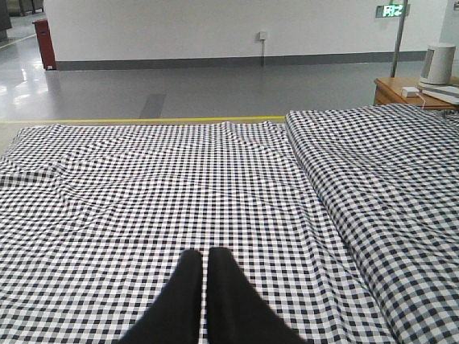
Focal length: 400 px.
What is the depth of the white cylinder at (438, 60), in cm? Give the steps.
True size ~ 18.1 cm
Opposite edges: (434, 84), (441, 43)
Apparent size = sqrt((441 - 434)**2 + (84 - 43)**2) = 42 px
Distance = focal length * true size / apparent size = 400 * 18.1 / 42 = 172.4 cm
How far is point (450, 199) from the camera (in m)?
0.83
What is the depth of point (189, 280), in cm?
9.5
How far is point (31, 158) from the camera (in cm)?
127.9
